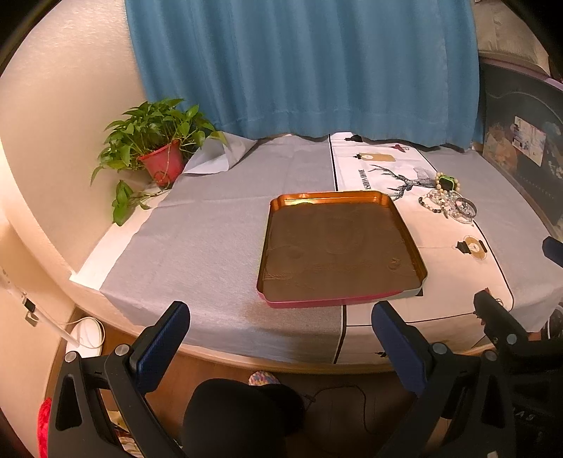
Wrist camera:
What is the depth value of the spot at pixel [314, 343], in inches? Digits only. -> 11.0
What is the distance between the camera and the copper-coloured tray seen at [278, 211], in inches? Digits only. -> 17.7
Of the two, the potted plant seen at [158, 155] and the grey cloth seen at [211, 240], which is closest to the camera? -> grey cloth
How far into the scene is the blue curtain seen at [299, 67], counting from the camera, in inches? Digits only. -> 21.2
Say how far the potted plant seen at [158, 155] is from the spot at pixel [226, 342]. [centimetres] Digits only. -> 55.4
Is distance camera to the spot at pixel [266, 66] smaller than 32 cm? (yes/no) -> No.
